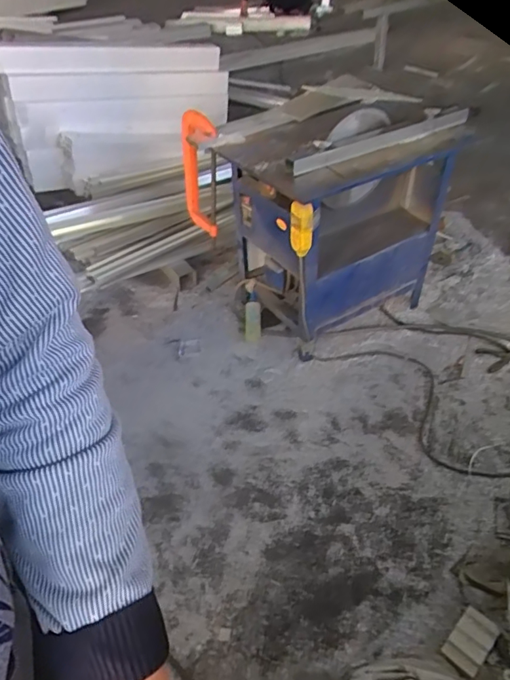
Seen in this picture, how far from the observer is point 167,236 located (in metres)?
1.787

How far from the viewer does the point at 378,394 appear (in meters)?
1.495

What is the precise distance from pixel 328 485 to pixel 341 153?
847mm

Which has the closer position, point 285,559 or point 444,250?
point 285,559

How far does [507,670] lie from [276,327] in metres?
1.054

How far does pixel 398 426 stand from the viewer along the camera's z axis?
1.434m

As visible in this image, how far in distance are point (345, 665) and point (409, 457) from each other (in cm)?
53.7

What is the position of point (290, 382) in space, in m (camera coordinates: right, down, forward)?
(0.107, 0.130, 1.553)

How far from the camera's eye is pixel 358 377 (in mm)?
1554

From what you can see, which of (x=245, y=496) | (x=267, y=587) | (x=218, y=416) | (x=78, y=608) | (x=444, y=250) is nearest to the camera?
(x=78, y=608)

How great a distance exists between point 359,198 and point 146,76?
1150mm

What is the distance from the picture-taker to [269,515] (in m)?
1.265

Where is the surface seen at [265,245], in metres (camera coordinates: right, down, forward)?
(0.032, -0.283, 1.526)

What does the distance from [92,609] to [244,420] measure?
1.163 meters

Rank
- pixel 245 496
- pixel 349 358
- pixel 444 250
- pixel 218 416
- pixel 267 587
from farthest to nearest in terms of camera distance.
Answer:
1. pixel 444 250
2. pixel 349 358
3. pixel 218 416
4. pixel 245 496
5. pixel 267 587

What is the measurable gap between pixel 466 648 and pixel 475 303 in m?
1.079

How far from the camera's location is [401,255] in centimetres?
153.0

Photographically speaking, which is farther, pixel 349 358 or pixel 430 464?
pixel 349 358

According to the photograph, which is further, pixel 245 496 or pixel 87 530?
pixel 245 496

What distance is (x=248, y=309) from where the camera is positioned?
1.683 meters

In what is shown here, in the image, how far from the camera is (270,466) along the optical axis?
4.446 ft

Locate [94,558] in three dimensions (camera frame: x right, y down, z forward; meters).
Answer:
(-0.098, 0.133, 0.304)

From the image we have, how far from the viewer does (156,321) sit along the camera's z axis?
70.07 inches
